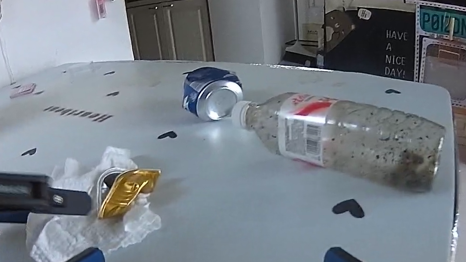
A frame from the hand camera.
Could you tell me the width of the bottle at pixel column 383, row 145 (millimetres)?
64 millimetres

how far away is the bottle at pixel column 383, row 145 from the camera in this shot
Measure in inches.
10.5 inches

